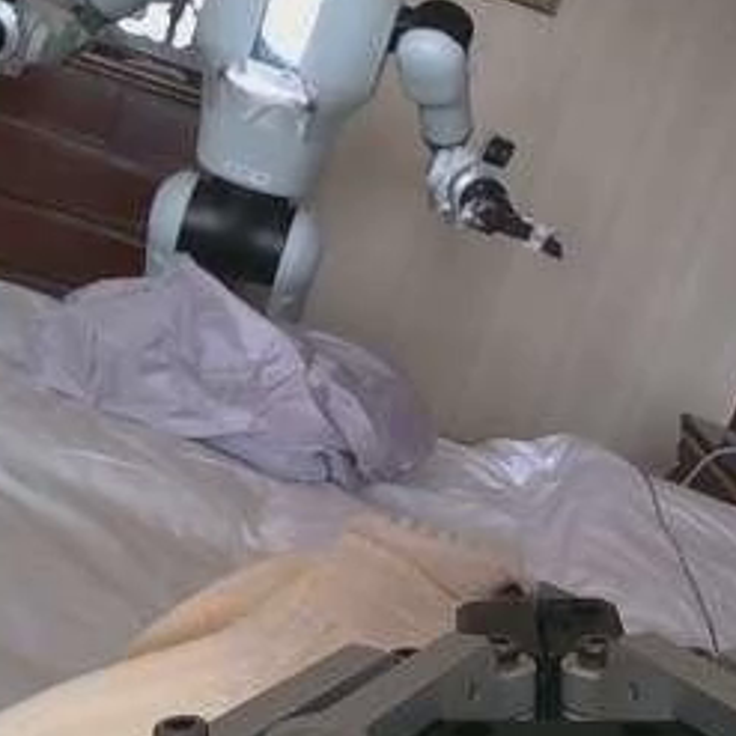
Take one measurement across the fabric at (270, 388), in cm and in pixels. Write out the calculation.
True span ≈ 43.6 cm
Endpoints: (70, 301), (425, 456)
Span in the image = √((425 - 70)² + (456 - 301)²) = 387 px
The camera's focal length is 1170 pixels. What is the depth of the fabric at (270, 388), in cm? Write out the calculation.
Depth = focal length × true span / span in the image = 1170 × 43.6 / 387 = 131.8 cm
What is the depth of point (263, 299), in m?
1.920
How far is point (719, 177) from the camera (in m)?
3.536
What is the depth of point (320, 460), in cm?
124.6
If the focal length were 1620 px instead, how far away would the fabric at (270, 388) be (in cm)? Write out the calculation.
Depth = focal length × true span / span in the image = 1620 × 43.6 / 387 = 182.5 cm
